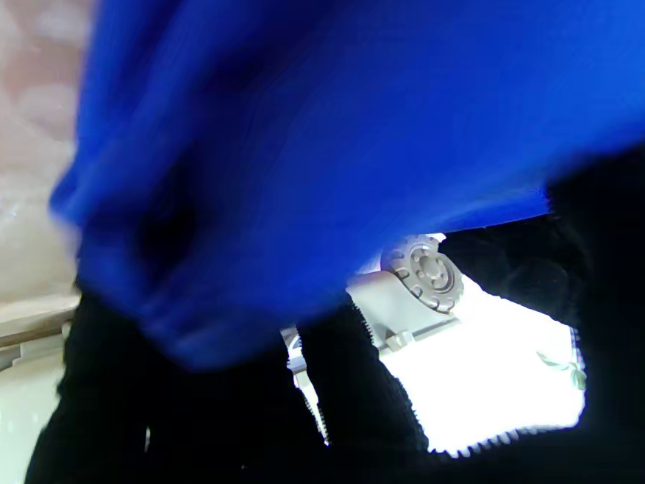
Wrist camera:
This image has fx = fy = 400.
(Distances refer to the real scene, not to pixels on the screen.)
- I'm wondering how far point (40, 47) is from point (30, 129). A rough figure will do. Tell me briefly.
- About 2 cm.
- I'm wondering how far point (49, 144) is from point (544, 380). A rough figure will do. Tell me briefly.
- About 99 cm.
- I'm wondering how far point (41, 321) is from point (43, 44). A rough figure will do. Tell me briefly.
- About 13 cm.
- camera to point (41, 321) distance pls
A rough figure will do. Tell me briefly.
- Point (41, 321) sits about 16 cm away.
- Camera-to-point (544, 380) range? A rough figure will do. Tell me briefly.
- 88 cm, roughly.
